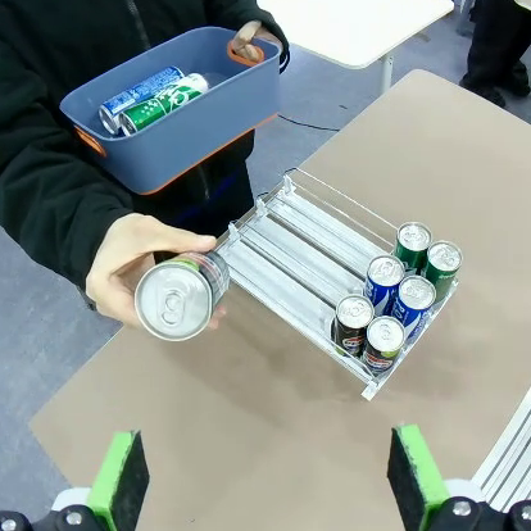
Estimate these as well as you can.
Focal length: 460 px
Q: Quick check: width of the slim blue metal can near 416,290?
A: 0.042 m
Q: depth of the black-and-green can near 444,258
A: 0.621 m
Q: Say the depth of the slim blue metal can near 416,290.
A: 0.602 m
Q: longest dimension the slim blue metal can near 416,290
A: 0.070 m
